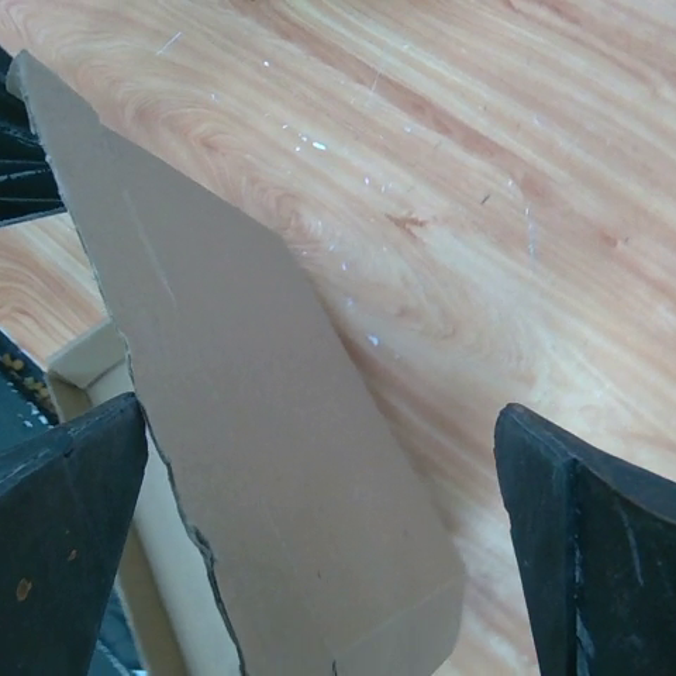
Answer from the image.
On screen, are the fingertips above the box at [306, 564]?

yes

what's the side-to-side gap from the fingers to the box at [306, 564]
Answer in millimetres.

5 left

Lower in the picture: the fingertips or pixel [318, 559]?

pixel [318, 559]

